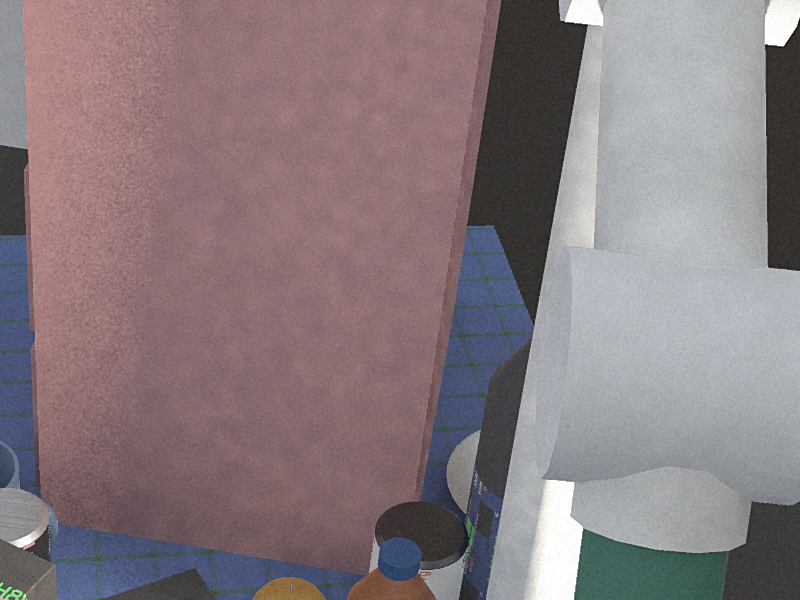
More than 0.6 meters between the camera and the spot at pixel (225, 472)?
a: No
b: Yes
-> b
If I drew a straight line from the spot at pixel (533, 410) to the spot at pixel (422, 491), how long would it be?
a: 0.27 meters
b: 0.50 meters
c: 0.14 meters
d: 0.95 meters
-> b
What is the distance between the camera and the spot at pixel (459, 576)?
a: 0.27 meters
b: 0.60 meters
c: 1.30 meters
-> c
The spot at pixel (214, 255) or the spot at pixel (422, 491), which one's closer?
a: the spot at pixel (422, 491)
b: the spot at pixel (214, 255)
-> b
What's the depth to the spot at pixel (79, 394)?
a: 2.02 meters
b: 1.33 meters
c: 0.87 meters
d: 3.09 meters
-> b
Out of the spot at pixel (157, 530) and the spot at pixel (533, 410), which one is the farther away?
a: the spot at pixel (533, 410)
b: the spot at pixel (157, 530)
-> b
